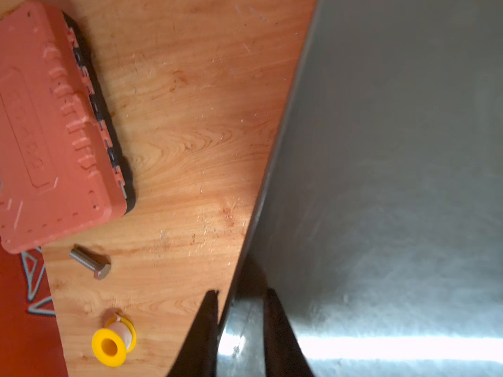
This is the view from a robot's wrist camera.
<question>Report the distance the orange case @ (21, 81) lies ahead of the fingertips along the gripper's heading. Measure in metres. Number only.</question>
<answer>0.236</answer>
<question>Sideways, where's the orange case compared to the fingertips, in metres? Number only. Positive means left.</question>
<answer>+0.265</answer>
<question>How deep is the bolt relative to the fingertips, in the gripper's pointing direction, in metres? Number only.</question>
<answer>0.185</answer>
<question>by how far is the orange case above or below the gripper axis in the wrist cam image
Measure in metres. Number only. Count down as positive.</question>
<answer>-0.049</answer>
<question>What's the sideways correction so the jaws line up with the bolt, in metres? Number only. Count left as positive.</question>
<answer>+0.205</answer>
